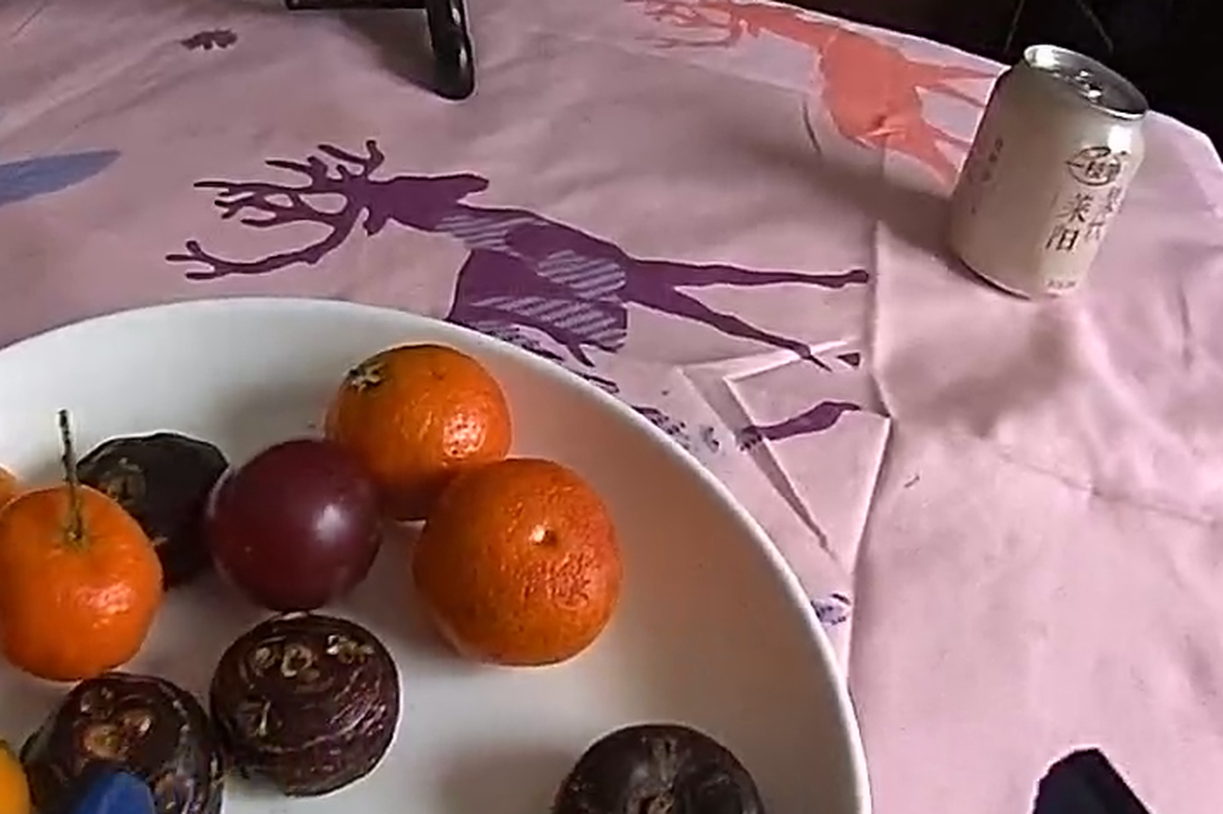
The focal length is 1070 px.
from the camera's view, the tangerine seen at (515, 556) is, relative to the drink can seen at (1064, 127), on the left.
Distance to the camera of the tangerine seen at (515, 556), compared with the drink can seen at (1064, 127): closer.
